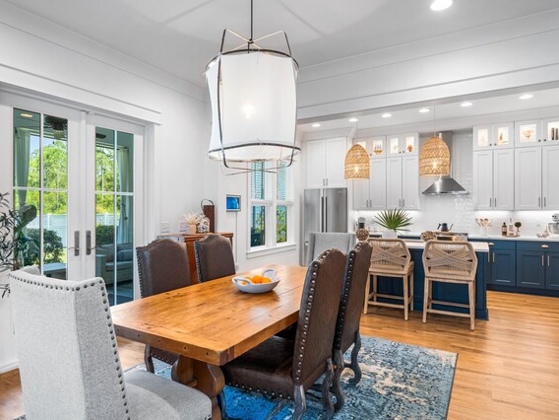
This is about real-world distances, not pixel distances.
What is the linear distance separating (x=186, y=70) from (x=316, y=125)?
283 centimetres

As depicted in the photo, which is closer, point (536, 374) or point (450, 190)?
point (536, 374)

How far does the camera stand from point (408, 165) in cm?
657

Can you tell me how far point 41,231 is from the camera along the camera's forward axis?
10.1 feet

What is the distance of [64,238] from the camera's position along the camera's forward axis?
10.7ft

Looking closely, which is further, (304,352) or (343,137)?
(343,137)

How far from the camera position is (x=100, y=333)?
1136 mm

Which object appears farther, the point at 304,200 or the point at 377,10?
the point at 304,200

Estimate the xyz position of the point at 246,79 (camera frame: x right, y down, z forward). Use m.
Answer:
(-0.19, -0.76, 2.10)

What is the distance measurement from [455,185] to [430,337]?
333cm

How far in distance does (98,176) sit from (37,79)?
1005 mm

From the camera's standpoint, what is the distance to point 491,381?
8.92ft

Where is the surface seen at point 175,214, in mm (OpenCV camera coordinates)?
(-1241, 52, 4295)

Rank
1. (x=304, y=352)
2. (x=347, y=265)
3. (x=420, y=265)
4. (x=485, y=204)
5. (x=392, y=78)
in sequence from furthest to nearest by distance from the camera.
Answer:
(x=485, y=204), (x=420, y=265), (x=392, y=78), (x=347, y=265), (x=304, y=352)

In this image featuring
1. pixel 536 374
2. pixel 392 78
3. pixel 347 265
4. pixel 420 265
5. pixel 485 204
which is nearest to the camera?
pixel 347 265

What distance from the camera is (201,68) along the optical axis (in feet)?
13.3

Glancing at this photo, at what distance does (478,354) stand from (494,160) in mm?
3815

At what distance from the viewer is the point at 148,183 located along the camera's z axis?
4.04 metres

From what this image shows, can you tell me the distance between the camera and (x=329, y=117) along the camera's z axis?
3997mm

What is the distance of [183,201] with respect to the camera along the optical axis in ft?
14.5

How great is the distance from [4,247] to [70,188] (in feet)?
2.81

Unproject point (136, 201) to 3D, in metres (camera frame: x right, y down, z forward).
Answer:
(-1.59, -0.09, 3.99)

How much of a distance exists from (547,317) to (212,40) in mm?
4823
